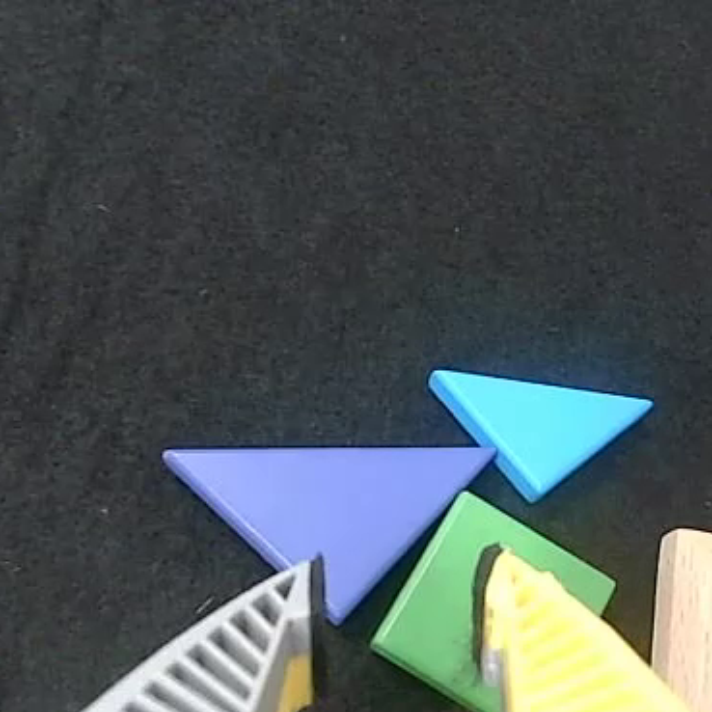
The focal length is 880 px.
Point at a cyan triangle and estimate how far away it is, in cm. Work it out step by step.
Position in the image: (547, 427)
Edge pixels: (525, 498), (541, 385)
Span in the image = √((541 - 525)² + (498 - 385)²) = 114 px
Physical span ≈ 2.5 cm
Distance from the camera = focal length × physical span / span in the image = 880 × 2.5 / 114 = 19.3 cm
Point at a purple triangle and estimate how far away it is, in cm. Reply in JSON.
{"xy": [336, 498], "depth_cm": 17.0}
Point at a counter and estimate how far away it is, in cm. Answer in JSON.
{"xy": [66, 193], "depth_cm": 19.8}
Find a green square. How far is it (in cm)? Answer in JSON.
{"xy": [440, 601], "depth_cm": 16.4}
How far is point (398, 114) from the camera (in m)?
0.215
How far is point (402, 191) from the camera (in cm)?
20.7
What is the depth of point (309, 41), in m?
0.220
